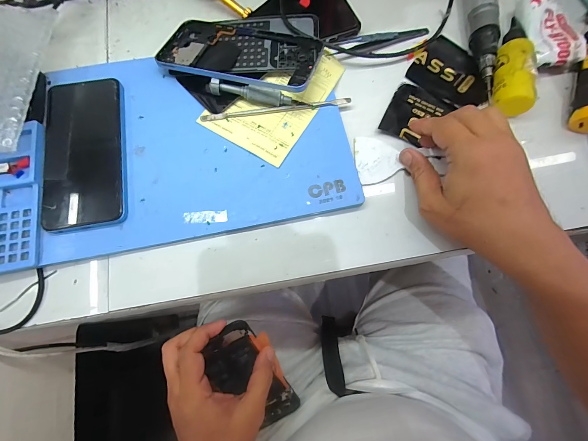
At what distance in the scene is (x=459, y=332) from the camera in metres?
0.407

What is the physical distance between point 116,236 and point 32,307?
0.318ft

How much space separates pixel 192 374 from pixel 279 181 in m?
0.203

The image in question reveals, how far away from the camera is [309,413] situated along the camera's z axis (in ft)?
1.169

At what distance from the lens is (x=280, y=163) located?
0.296m

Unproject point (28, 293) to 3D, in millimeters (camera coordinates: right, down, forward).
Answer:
(-248, 68, 268)

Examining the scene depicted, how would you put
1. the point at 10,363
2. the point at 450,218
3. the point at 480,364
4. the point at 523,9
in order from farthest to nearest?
the point at 480,364, the point at 523,9, the point at 10,363, the point at 450,218

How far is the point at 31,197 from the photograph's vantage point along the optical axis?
27.8cm

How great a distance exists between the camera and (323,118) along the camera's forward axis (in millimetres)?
310

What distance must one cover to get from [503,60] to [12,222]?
1.737 feet

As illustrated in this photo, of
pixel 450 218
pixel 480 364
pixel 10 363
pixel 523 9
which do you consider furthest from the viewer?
pixel 480 364

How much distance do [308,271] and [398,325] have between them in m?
0.244

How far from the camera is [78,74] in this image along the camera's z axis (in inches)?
12.94

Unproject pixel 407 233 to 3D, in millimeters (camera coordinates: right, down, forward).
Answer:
(113, 13, 285)

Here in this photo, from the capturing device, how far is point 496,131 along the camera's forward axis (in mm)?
237

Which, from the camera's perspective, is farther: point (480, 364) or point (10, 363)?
point (480, 364)

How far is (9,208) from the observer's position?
0.274m

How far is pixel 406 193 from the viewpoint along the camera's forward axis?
11.72 inches

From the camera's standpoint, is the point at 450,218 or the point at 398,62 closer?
the point at 450,218

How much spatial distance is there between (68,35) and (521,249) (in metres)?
0.530

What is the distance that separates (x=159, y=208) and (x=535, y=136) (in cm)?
41.3

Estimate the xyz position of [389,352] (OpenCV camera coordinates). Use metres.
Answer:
(0.135, 0.187, 0.406)

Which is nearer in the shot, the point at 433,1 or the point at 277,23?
the point at 277,23
